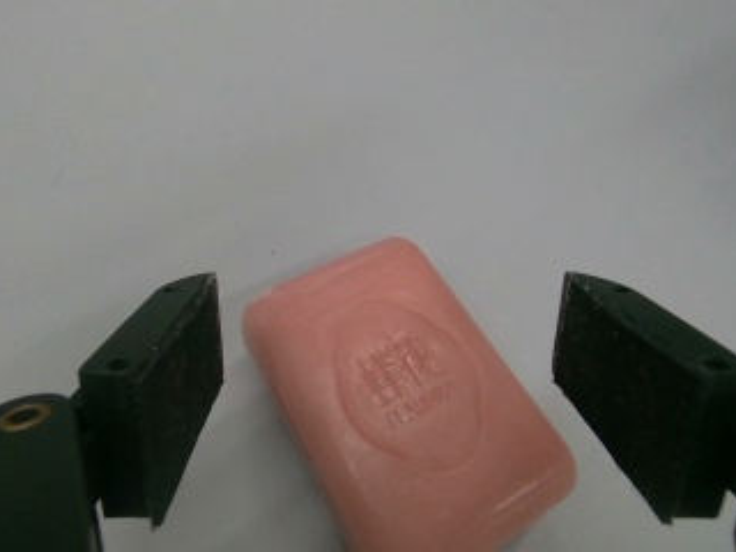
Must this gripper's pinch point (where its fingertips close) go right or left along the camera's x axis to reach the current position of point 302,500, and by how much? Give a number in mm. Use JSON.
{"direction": "left", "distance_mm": 19}

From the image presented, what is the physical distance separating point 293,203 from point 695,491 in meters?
0.136

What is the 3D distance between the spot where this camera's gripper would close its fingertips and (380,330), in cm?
0.9

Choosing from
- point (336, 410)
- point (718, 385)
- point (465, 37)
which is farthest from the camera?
point (465, 37)

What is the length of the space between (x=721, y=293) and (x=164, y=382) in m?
0.184

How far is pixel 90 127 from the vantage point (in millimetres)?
180

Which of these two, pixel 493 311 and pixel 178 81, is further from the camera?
pixel 178 81

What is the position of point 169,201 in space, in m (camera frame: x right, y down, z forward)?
(-0.069, -0.026, 0.167)

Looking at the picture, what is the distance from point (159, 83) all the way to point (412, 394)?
0.537 feet

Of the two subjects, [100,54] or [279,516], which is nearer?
[279,516]

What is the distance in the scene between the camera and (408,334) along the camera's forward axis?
121 millimetres

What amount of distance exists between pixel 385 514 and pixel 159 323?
0.059 meters

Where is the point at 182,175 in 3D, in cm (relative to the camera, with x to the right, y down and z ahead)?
(-6.6, -3.6, 17.4)

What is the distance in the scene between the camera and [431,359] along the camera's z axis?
11.8cm

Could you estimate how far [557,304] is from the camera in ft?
0.544

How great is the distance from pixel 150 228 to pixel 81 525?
0.423 ft

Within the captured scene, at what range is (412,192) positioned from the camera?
0.183 meters

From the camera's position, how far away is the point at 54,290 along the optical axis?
0.145 metres

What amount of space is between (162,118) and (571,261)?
0.159m

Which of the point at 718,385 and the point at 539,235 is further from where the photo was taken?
the point at 539,235

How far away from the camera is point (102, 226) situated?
0.520 ft

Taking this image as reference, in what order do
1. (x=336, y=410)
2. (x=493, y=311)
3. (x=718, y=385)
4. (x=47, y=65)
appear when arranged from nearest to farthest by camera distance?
(x=718, y=385) < (x=336, y=410) < (x=493, y=311) < (x=47, y=65)

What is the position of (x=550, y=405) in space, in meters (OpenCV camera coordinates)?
(0.052, 0.037, 0.147)

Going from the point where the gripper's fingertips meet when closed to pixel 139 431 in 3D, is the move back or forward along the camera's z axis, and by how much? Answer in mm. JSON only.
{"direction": "back", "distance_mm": 50}

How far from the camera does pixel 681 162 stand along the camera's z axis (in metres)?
0.210

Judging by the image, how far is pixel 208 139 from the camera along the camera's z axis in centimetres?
18.4

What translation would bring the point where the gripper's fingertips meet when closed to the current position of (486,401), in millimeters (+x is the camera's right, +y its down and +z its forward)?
(24, 21, 0)
